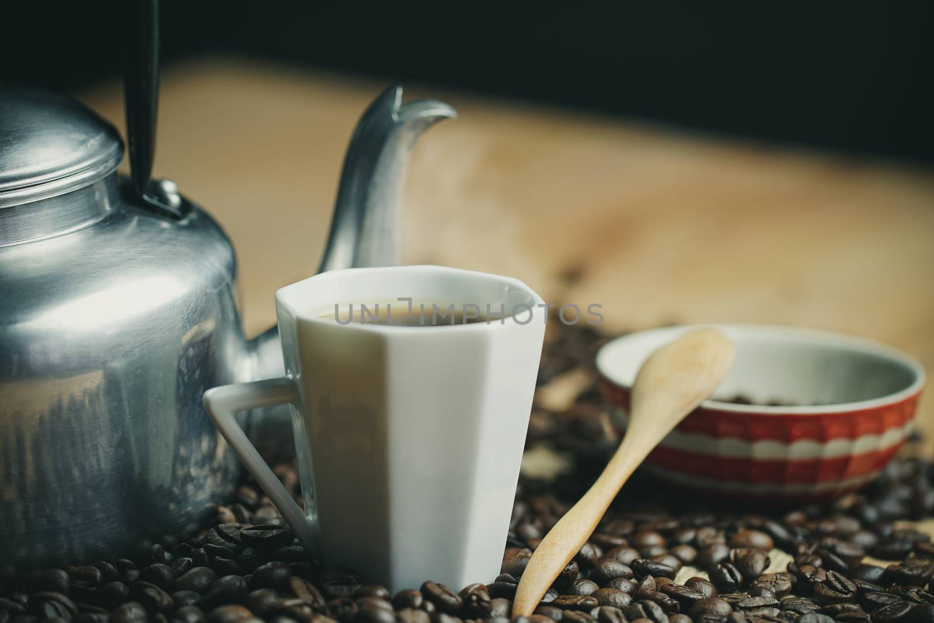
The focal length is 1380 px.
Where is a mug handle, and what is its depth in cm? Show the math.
Pixel: (247, 451)
Edges: (236, 384), (310, 554)
Size in the image = √((310 − 236)² + (554 − 384)²) = 185 px
Physical size ≈ 5.2 cm
Distance = focal length × physical size ÷ size in the image = 1380 × 5.2 ÷ 185 = 38.8 cm
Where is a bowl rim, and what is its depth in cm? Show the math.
Pixel: (783, 331)
Edges: (598, 350), (923, 375)
Size in the image = √((923 − 598)² + (375 − 350)²) = 326 px
Physical size ≈ 11.7 cm
Distance = focal length × physical size ÷ size in the image = 1380 × 11.7 ÷ 326 = 49.5 cm
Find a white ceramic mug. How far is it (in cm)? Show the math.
Pixel: (401, 423)
Edges: (392, 588), (406, 266)
Size in the image = √((406 − 392)² + (588 − 266)²) = 322 px
Physical size ≈ 8.8 cm
Distance = focal length × physical size ÷ size in the image = 1380 × 8.8 ÷ 322 = 37.7 cm
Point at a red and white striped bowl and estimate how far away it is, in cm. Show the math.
Pixel: (779, 436)
Edges: (616, 411), (913, 414)
Size in the image = √((913 − 616)² + (414 − 411)²) = 297 px
Physical size ≈ 10.0 cm
Distance = focal length × physical size ÷ size in the image = 1380 × 10.0 ÷ 297 = 46.5 cm
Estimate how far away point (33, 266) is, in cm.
38.9
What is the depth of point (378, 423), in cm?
36.7
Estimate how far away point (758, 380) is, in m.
0.517
